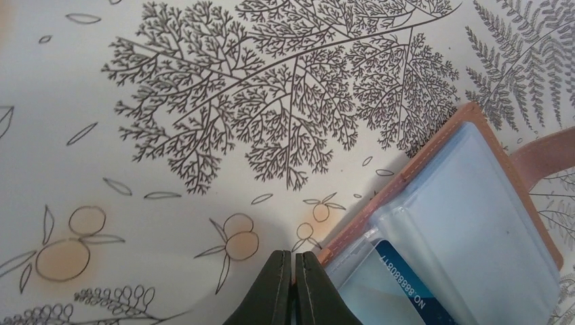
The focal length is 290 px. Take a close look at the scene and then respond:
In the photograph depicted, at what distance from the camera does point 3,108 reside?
0.073 m

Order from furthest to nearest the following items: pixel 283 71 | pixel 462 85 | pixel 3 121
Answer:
1. pixel 462 85
2. pixel 283 71
3. pixel 3 121

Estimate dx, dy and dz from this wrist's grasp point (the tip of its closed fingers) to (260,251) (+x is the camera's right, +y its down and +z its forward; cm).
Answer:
(-1.1, -0.5, 0.1)

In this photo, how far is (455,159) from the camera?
121 mm

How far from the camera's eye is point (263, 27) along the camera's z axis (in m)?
0.102

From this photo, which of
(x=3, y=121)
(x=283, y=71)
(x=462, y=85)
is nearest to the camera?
(x=3, y=121)

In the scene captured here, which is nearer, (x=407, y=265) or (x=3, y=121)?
(x=3, y=121)

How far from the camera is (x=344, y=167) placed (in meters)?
0.111

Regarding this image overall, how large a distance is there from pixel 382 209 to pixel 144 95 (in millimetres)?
90

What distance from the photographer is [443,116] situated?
0.134 m

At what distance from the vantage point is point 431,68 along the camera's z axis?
13.3 cm

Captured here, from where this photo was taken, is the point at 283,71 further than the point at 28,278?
Yes

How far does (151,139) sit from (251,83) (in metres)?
0.036

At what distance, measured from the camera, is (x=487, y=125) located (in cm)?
14.4

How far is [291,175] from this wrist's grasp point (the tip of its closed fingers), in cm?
3.1

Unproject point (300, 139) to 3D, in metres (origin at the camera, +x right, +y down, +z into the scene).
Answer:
(0.004, -0.008, 0.105)

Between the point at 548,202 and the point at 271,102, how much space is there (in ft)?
0.556

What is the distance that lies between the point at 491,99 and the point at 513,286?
0.090 meters

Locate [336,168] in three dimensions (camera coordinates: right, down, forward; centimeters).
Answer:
(1.8, 0.3, 11.0)

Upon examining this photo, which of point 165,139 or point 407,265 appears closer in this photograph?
point 165,139

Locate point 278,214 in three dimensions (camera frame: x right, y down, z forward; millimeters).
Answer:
(-4, 18, 100)

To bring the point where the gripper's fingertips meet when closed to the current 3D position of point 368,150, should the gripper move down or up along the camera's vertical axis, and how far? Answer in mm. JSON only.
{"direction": "up", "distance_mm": 39}

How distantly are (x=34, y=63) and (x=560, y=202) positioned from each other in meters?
0.246

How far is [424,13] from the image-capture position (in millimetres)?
134

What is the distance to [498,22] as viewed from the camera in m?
0.155

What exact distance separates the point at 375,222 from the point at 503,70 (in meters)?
0.118

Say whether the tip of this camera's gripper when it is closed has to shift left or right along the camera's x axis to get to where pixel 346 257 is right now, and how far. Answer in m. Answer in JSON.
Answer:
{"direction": "right", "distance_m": 0.019}
